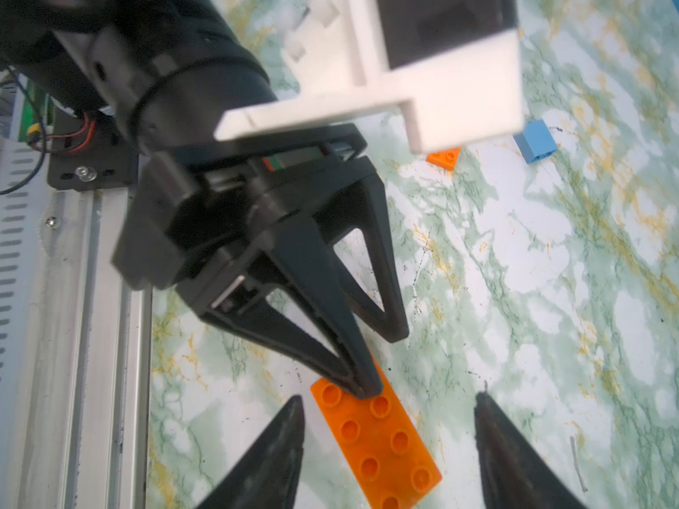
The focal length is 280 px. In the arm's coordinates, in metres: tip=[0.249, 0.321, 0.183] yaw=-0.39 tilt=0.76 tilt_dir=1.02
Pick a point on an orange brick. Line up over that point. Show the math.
Orange brick: pixel (390, 460)
Going straight down, the gripper lands at: (384, 396)
Offset right in the image ≈ 0.004 m
Offset up in the image ≈ -0.024 m
Image right, in the arm's axes = (cos(yaw), sin(yaw)) = (cos(-0.39), sin(-0.39)) = (0.925, -0.380)
Image up, in the arm's axes = (-sin(yaw), cos(yaw)) = (0.380, 0.925)
Move = offset right · image right + offset up · image up = 0.004 · (0.925, -0.380) + (-0.024) · (0.380, 0.925) = (-0.005, -0.024) m
New position = tip + move = (0.249, 0.321) + (-0.005, -0.024) = (0.244, 0.297) m
Distance to move = √((-0.005)² + (-0.024)²) = 0.025 m
Lined up before moving (within 0.02 m)? 0.025 ≥ 0.02, so no
